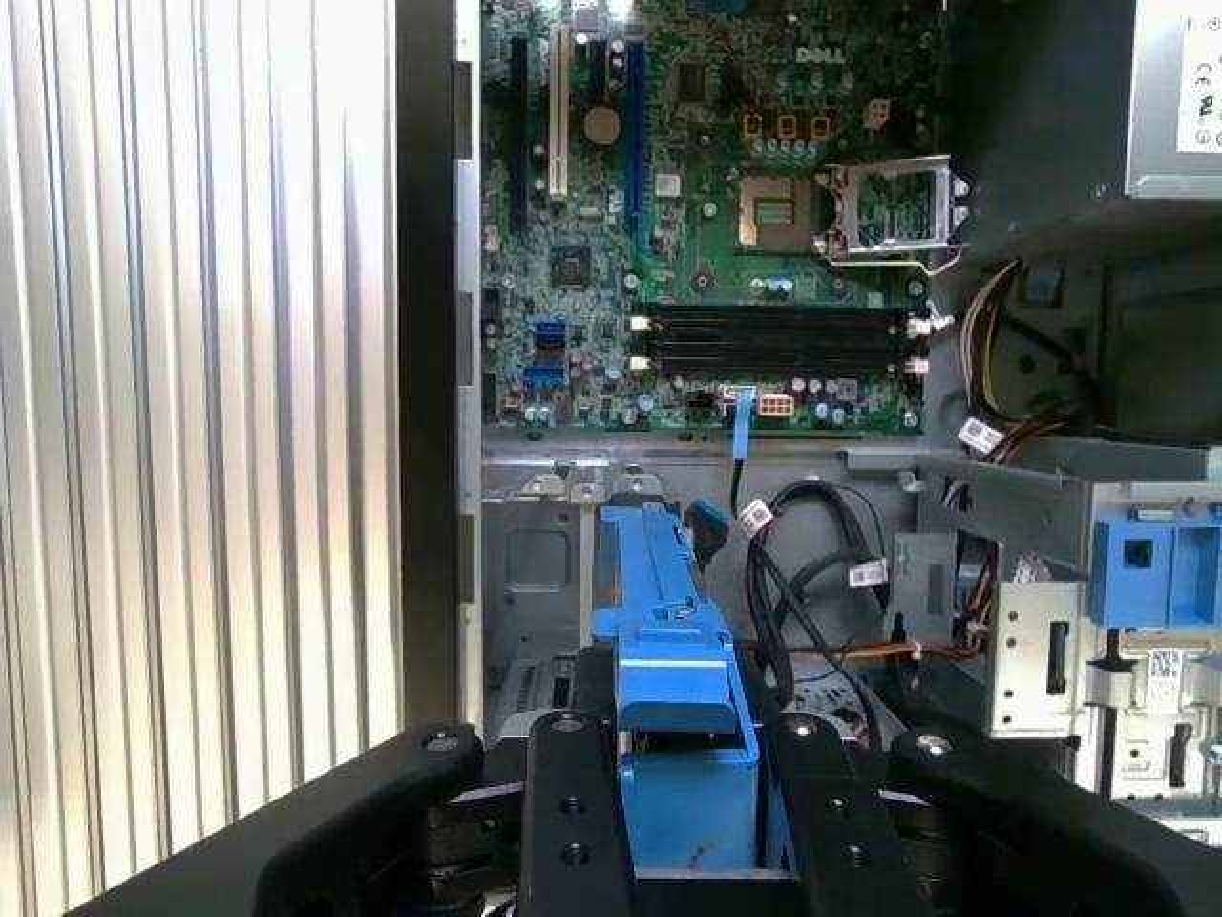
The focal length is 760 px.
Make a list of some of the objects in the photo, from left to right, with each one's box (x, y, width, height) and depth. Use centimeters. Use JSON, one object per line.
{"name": "green computer motherboard", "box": [481, 0, 458, 436], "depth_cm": 40.7}
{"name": "black RAM slot", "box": [506, 36, 25, 195], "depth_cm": 39.9}
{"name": "black RAM slot", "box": [647, 306, 269, 70], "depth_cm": 40.7}
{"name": "black cable", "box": [745, 481, 145, 268], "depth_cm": 40.6}
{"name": "black cable", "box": [773, 550, 103, 77], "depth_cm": 41.4}
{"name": "black cable", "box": [999, 306, 101, 110], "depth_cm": 42.9}

